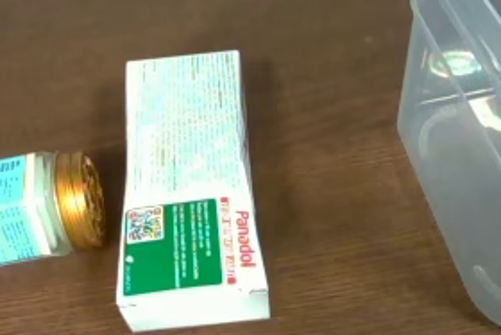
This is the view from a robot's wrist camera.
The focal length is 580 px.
Query: Mirror this picture across its horizontal midline: is the small jar at (27,201) now left or right of centre?
Result: Left.
Query: If this photo were printed mirror-reversed across a two-page spread, which page would the small jar at (27,201) be on, left or right?
Result: Right.
